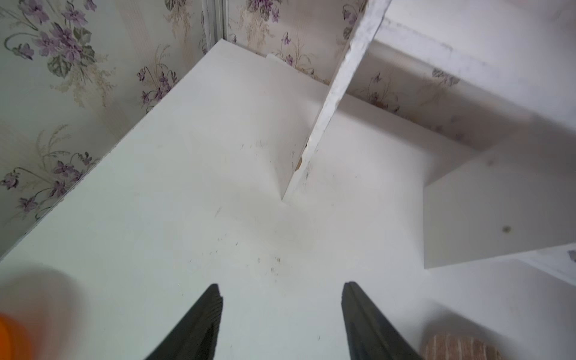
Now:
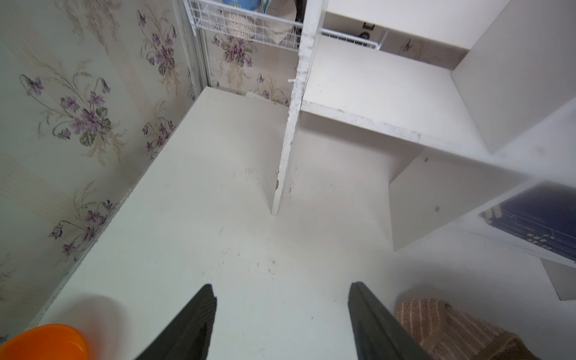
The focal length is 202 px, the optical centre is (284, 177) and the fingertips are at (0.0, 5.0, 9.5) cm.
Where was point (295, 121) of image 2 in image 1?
[358, 61]
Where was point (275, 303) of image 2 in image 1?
[276, 314]
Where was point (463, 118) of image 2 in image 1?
out of view
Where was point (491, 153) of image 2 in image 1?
out of view
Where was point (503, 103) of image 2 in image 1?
out of view
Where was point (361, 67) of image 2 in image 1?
[458, 5]
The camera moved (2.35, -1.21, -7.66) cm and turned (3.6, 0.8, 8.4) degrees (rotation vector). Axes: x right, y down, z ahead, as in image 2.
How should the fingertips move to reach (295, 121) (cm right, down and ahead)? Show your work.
In image 1: (358, 61)
Lens distortion: small
With the camera's turn undone = (358, 61) rotated by (-3.6, -0.8, -8.4) degrees = (336, 69)
Parallax in y = 69 - 121 = -52 px
Pixels from centre = 69 - 177 = -108 px
Depth = (focal length * move down - pixels from centre * move ahead) / parallax = (202 * (-1.21) - (-108) * (-7.66)) / (-52) = (-244.42 - 827.28) / (-52) = -1071.7 / (-52) = 20.6 cm
Right of the camera ≈ 1.1 cm
Down from the camera ≈ -5.4 cm
Offset = (right, down, depth) - fingertips = (1.1, -5.4, 20.6) - (0.0, 5.0, 9.5) = (1.1, -10.4, 11.1) cm
Between the fingers? no
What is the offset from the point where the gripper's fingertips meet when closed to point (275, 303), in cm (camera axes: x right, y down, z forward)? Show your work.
In image 1: (276, 314)
Lens distortion: small
With the camera's turn undone = (276, 314) rotated by (-3.6, -0.8, -8.4) degrees = (295, 333)
Parallax in y = 333 - 303 = 30 px
Pixels from centre = 333 - 177 = 156 px
Depth = (focal length * move down - pixels from centre * move ahead) / parallax = (202 * (-1.21) - 156 * (-7.66)) / 30 = (-244.42 - (-1194.96)) / 30 = 950.54 / 30 = 31.7 cm
Right of the camera ≈ -1.4 cm
Down from the camera ≈ 18.6 cm
Offset = (right, down, depth) - fingertips = (-1.4, 18.6, 31.7) - (0.0, 5.0, 9.5) = (-1.4, 13.6, 22.2) cm
Between the fingers? no
